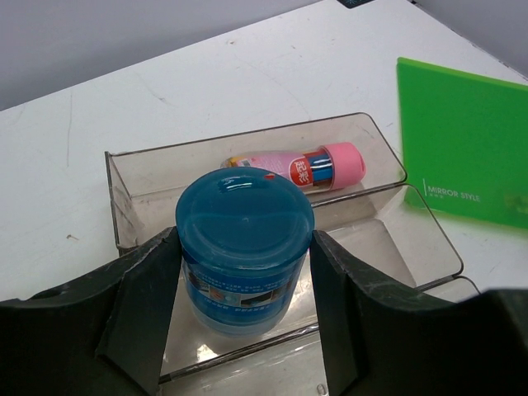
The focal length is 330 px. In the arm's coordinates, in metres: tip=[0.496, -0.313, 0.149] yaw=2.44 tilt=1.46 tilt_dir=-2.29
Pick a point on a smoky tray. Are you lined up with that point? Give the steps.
Smoky tray: at (388, 169)
Spot straight below the gripper: (246, 237)
Gap right in the picture ≈ 0.126 m
Gap up in the picture ≈ 0.109 m
Picture right, in the arm's axes = (cos(yaw), sin(yaw)) = (cos(2.44), sin(2.44)) = (-0.764, 0.645)
Picture up, in the arm's axes = (-sin(yaw), cos(yaw)) = (-0.645, -0.764)
Move = gap right * picture right + gap up * picture up = 0.126 * (-0.764, 0.645) + 0.109 * (-0.645, -0.764) = (-0.167, -0.002) m
Target = tip + move = (0.496, -0.313) + (-0.167, -0.002) = (0.329, -0.315) m
Length of the move = sqrt((-0.167)^2 + (-0.002)^2) = 0.167 m
Lined up (within 0.02 m)? 0.167 >= 0.02, so no
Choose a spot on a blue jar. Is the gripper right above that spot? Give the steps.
Blue jar: at (245, 247)
Spot straight below the gripper: (246, 237)
Gap right in the picture ≈ -0.002 m
Gap up in the picture ≈ -0.012 m
Picture right, in the arm's axes = (cos(yaw), sin(yaw)) = (cos(2.44), sin(2.44)) = (-0.764, 0.645)
Picture up, in the arm's axes = (-sin(yaw), cos(yaw)) = (-0.645, -0.764)
Move = gap right * picture right + gap up * picture up = -0.002 * (-0.764, 0.645) + (-0.012) * (-0.645, -0.764) = (0.009, 0.008) m
Target = tip + move = (0.496, -0.313) + (0.009, 0.008) = (0.505, -0.305) m
Length of the move = sqrt(0.009^2 + 0.008^2) = 0.012 m
Lined up (within 0.02 m)? 0.012 < 0.02, so yes
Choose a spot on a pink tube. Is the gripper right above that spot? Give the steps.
Pink tube: at (301, 168)
Spot straight below the gripper: (246, 237)
Gap right in the picture ≈ 0.052 m
Gap up in the picture ≈ 0.108 m
Picture right, in the arm's axes = (cos(yaw), sin(yaw)) = (cos(2.44), sin(2.44)) = (-0.764, 0.645)
Picture up, in the arm's axes = (-sin(yaw), cos(yaw)) = (-0.645, -0.764)
Move = gap right * picture right + gap up * picture up = 0.052 * (-0.764, 0.645) + 0.108 * (-0.645, -0.764) = (-0.109, -0.049) m
Target = tip + move = (0.496, -0.313) + (-0.109, -0.049) = (0.387, -0.362) m
Length of the move = sqrt((-0.109)^2 + (-0.049)^2) = 0.120 m
Lined up (within 0.02 m)? 0.120 >= 0.02, so no
